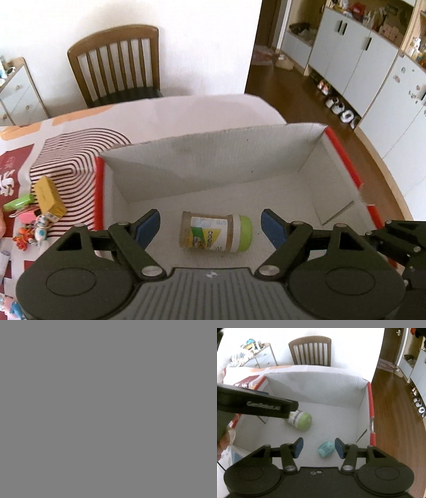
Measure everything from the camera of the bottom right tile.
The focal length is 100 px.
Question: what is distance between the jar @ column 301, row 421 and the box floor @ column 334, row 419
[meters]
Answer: ~0.092 meters.

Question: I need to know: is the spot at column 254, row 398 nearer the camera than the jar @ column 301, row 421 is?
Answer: Yes.

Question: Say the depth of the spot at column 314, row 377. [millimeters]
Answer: ~217 millimeters.

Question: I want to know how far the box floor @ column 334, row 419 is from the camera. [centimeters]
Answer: ~26.1 centimeters.

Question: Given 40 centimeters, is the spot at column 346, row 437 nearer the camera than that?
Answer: Yes.

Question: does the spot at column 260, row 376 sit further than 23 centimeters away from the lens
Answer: Yes.

